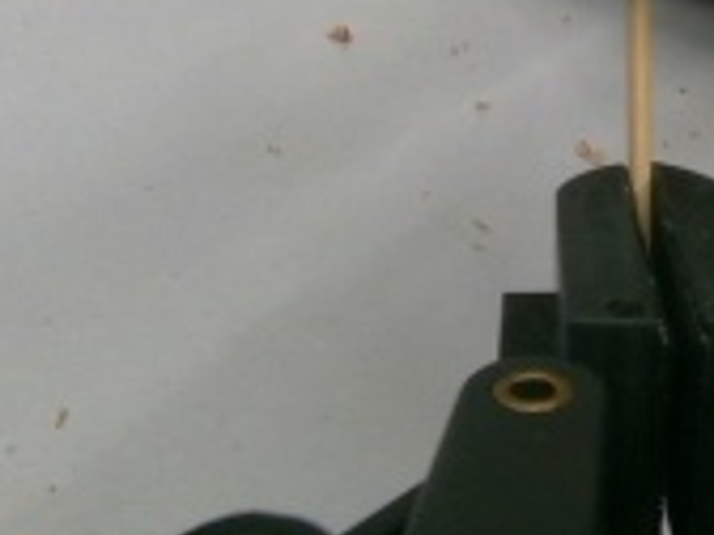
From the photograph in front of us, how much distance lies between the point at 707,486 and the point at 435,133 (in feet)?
0.335

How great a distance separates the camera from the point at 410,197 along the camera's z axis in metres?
0.160

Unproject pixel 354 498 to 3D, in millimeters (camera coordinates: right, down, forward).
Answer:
(0, 32, 135)

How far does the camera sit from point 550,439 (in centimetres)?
6.6

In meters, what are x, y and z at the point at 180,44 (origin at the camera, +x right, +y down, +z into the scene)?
(-0.033, -0.043, 0.182)

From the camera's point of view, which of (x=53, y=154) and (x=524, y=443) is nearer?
(x=524, y=443)

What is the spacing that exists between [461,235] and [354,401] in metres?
0.033

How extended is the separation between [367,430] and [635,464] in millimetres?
67

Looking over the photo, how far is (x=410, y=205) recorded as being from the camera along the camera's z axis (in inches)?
6.24

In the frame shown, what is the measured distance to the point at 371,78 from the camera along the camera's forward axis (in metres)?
0.174

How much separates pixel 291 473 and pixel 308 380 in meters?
0.014

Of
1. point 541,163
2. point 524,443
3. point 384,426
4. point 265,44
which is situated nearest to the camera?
point 524,443

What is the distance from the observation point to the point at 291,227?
159 mm

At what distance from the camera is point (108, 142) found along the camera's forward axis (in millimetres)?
172

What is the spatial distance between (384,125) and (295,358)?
0.047 meters

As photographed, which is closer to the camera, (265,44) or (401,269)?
(401,269)

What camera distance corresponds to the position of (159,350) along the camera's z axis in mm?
150

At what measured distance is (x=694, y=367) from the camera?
2.88 inches

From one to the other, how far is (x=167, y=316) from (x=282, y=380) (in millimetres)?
22

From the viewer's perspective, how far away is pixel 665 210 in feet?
0.299

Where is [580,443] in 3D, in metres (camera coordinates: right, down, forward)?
(0.016, 0.013, 0.065)

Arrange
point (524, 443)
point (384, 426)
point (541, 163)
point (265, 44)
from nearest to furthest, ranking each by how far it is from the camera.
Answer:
point (524, 443) → point (384, 426) → point (541, 163) → point (265, 44)

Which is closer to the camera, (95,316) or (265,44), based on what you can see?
(95,316)
